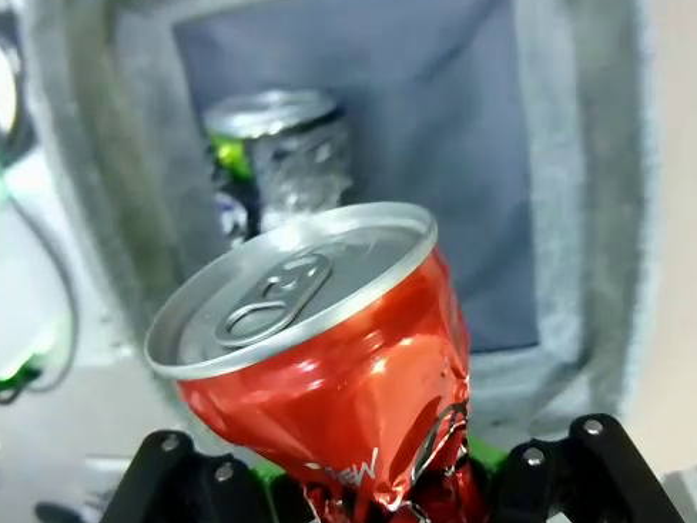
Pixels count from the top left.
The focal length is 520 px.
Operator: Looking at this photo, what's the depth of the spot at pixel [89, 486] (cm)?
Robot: 170.0 cm
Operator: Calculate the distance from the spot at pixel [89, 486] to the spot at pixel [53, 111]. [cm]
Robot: 199.8 cm
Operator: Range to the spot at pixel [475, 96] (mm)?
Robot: 230 mm
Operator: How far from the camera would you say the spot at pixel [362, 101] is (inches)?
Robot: 9.3 in
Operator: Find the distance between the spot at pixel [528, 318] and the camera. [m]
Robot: 0.279 m
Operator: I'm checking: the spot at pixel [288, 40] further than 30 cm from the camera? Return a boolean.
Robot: false
